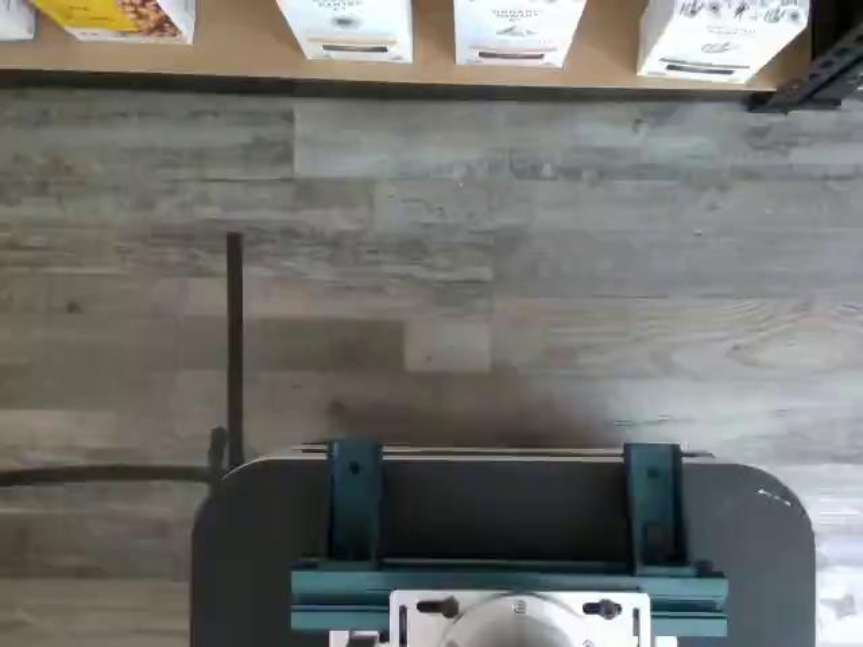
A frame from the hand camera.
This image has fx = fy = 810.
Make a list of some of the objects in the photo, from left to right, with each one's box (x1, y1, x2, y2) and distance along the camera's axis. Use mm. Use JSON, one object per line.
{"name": "white box", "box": [454, 0, 587, 67], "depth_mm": 810}
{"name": "white box", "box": [638, 0, 809, 84], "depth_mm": 787}

